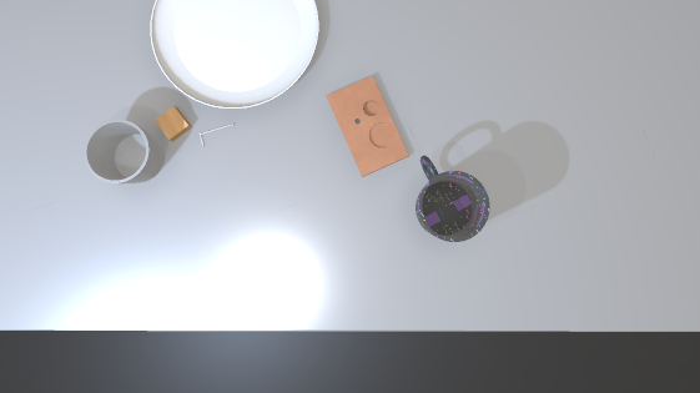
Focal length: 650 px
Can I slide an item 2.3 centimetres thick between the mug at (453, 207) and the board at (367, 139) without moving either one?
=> Yes
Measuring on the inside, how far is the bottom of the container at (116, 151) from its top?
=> 8.5 centimetres
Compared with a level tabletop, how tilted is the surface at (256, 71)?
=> 0 degrees
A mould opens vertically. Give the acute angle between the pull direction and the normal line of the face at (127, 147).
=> 1 degree
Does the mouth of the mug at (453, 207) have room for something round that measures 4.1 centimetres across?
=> Yes
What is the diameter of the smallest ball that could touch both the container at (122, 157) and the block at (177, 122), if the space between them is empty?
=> 1.4 centimetres
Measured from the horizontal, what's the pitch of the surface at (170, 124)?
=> 0 degrees
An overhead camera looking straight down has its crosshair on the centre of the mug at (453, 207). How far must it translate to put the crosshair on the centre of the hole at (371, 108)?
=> 19.9 centimetres
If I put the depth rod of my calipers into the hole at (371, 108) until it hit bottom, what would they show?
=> 0.8 centimetres
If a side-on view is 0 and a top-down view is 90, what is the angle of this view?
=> 87 degrees
